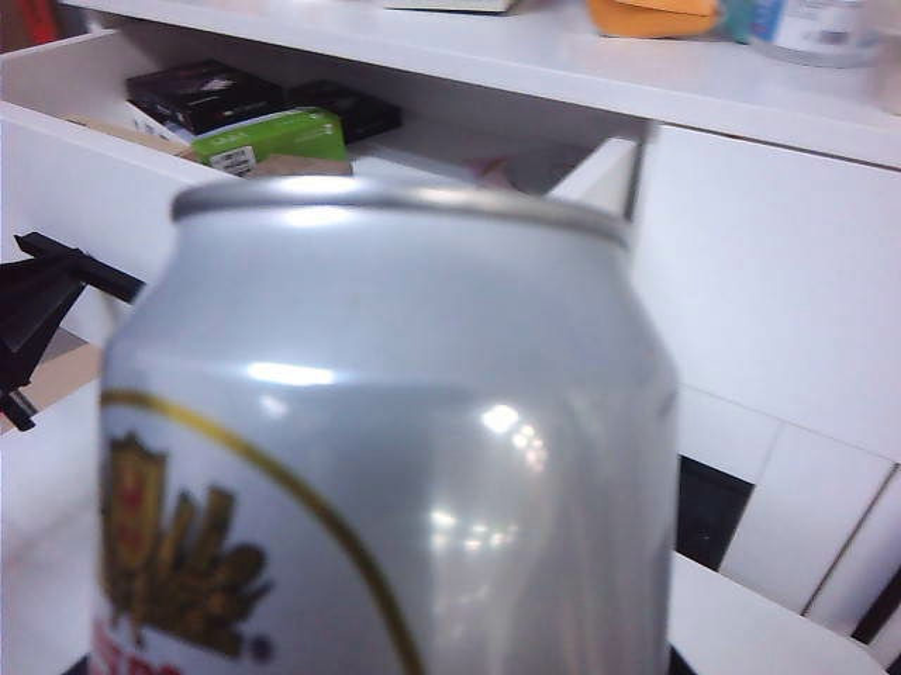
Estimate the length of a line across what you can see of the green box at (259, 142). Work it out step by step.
Physical size ≈ 12.3 cm
Edges: (196, 152), (340, 131)
Size in pixels = √((340 − 196)² + (152 − 131)²) = 146 px
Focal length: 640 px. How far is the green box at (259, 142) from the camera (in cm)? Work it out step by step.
Depth = focal length × physical size / size in pixels = 640 × 12.3 / 146 = 53.9 cm
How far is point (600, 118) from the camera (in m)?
0.517
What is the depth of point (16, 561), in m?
0.491
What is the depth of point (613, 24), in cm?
46.0
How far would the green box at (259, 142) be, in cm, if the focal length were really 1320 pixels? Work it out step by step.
Depth = focal length × physical size / size in pixels = 1320 × 12.3 / 146 = 111.2 cm
